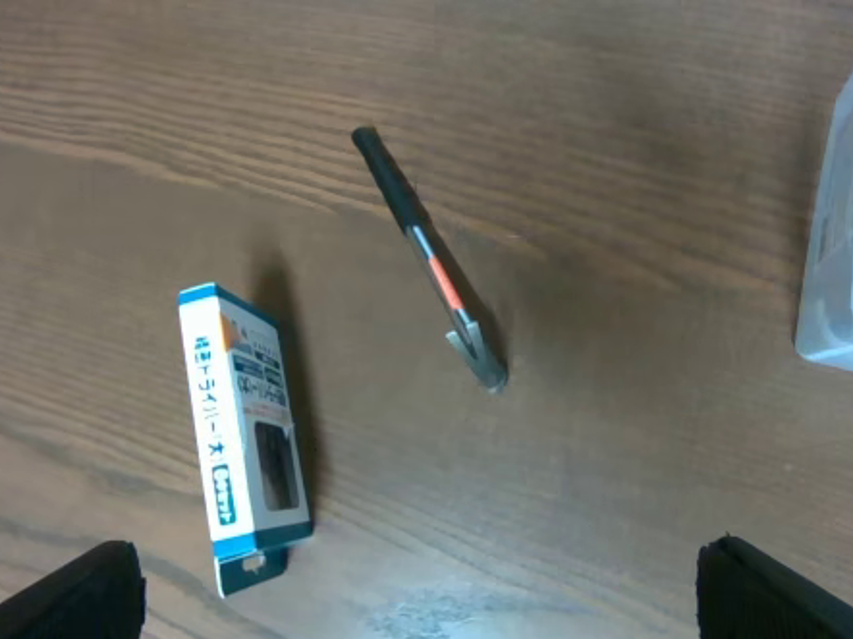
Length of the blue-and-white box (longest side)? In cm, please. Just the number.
15.1

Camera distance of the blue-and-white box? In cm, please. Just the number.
31.3

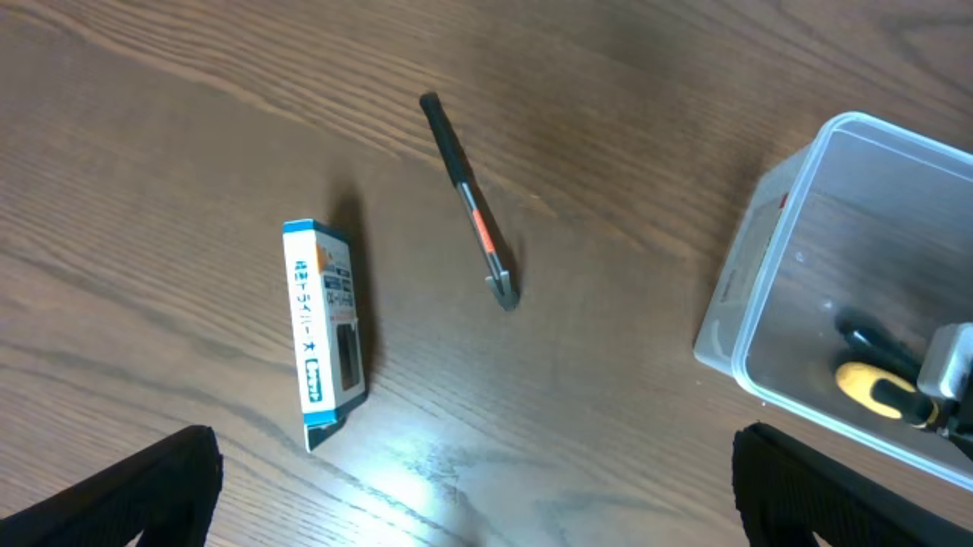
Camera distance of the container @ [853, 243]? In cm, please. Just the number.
39.3

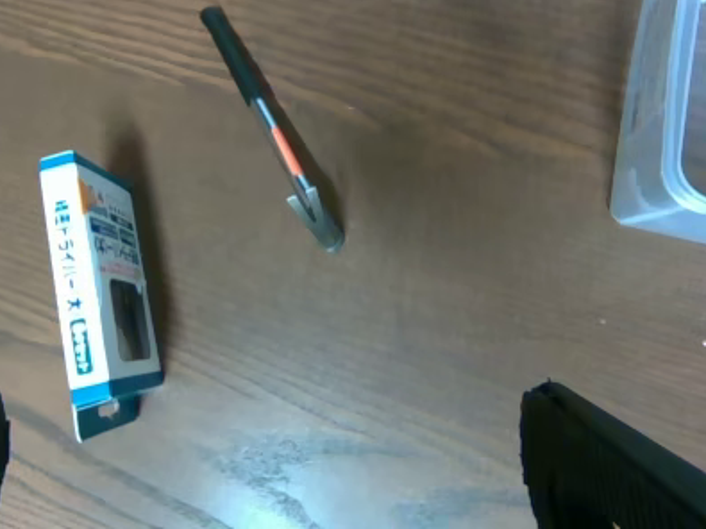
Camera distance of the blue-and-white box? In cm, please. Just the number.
31.2

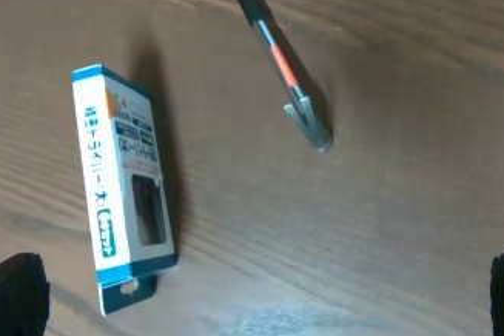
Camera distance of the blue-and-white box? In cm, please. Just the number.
30.8

